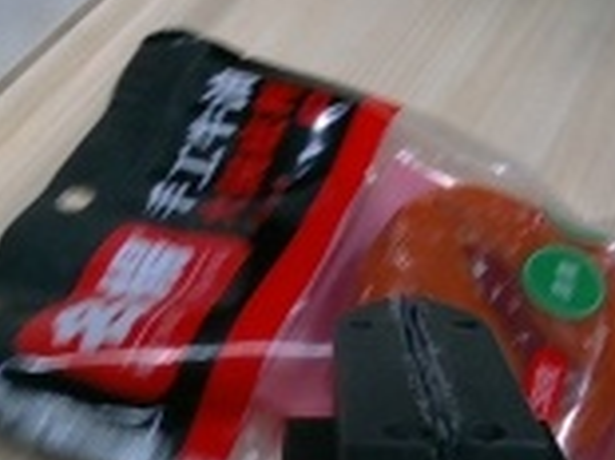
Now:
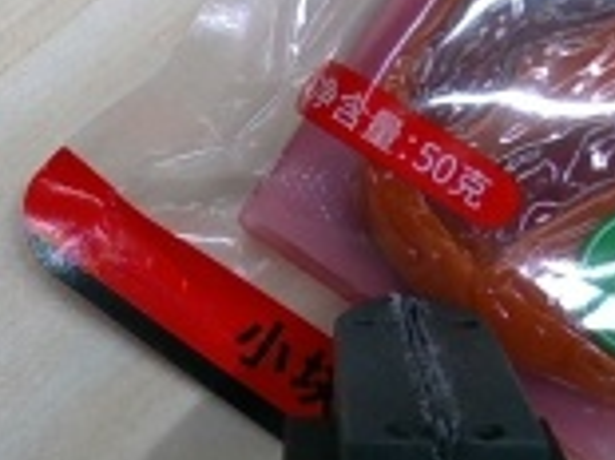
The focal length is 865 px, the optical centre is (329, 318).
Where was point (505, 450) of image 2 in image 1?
on the gripper
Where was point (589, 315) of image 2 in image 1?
out of view
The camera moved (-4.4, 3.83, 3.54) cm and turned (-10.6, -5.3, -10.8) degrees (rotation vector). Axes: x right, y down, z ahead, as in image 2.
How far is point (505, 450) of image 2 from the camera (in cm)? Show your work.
In image 1: it moves with the camera, so can't triangulate
Depth ≈ 7.4 cm
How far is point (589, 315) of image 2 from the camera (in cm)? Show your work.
In image 1: out of view, so can't triangulate
Depth ≈ 9.0 cm
